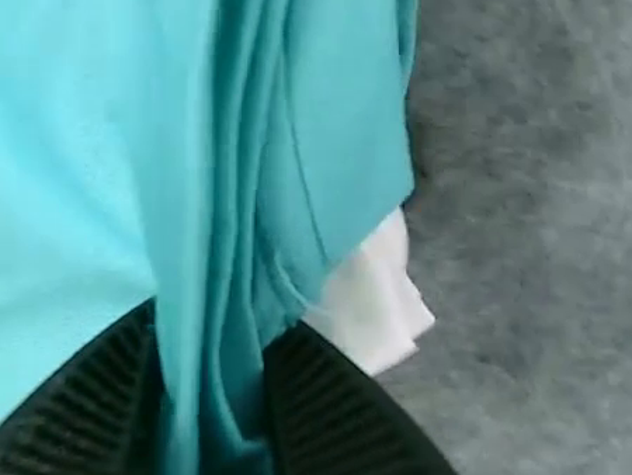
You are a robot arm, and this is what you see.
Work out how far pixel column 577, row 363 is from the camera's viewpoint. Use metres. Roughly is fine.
approximately 0.21 metres
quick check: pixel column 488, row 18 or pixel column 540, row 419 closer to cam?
pixel column 488, row 18
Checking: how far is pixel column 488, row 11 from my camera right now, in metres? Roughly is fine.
approximately 0.19 metres
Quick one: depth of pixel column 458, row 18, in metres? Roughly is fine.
approximately 0.19 metres
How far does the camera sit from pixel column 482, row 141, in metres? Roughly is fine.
approximately 0.20 metres
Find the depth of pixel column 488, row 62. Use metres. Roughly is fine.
approximately 0.19 metres
